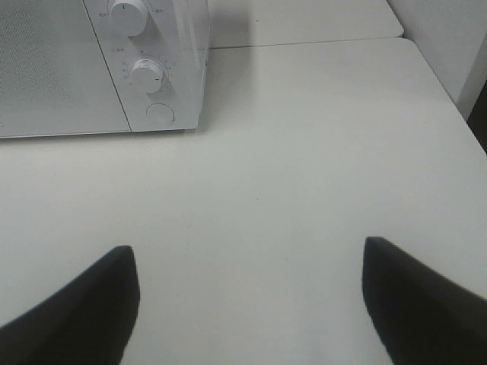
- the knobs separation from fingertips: 37 centimeters
